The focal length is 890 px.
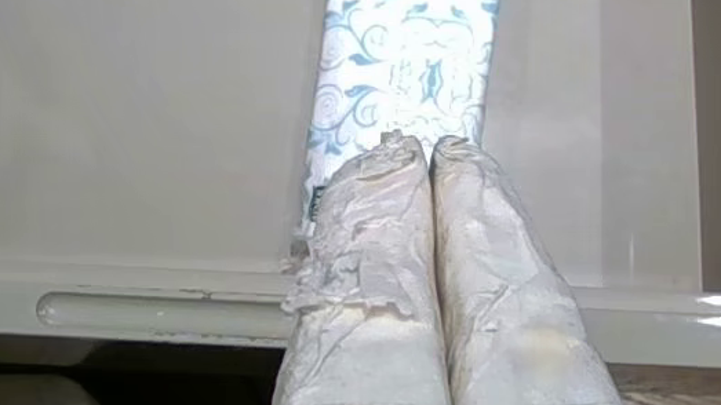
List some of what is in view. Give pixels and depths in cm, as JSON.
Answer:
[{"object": "blue-patterned white tissue pack", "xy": [412, 21], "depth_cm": 51.3}]

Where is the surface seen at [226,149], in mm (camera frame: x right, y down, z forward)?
(-82, -32, 535)

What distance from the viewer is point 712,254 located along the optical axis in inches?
19.76

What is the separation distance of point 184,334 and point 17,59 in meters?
0.329

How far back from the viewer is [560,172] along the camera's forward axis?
20.86 inches

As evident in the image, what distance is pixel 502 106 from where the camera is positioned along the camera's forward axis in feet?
1.772

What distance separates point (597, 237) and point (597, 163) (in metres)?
0.046

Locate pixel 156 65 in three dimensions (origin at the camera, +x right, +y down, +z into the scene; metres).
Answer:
(-0.128, -0.085, 0.549)

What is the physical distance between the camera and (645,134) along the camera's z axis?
1.756 feet

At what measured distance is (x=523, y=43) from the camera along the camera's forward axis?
55.0 centimetres

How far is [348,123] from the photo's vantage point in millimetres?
499

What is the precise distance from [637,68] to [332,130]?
7.73 inches

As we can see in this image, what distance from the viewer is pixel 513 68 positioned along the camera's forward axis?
0.546 meters

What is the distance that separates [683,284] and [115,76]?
0.365 meters

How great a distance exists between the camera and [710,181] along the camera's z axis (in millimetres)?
508
